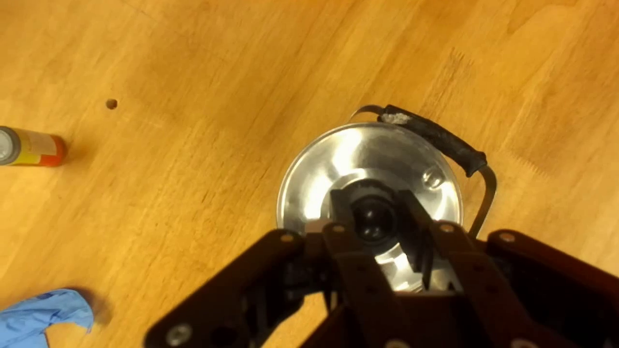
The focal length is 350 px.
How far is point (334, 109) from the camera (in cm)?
29.8
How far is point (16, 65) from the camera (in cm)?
30.1
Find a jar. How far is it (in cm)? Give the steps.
Pixel: (31, 146)
Edge pixels: (33, 131), (33, 166)
Span in pixels = 166 - 131 = 35 px
Real span ~ 2.6 cm
Depth = focal length * real span / span in pixels = 350 * 2.6 / 35 = 26.0 cm
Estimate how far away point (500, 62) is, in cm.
29.6
